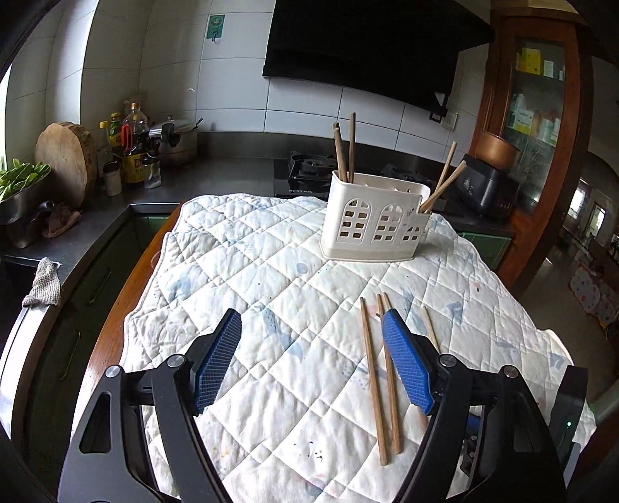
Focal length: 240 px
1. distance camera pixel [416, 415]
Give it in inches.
approx. 8.0 in
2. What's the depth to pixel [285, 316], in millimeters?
approx. 307 mm
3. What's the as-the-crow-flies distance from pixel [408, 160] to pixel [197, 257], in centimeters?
approx. 114.5 cm
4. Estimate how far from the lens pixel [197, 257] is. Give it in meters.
approx. 0.378 m
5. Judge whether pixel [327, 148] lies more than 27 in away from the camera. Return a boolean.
true
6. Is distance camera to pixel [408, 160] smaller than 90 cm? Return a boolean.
false
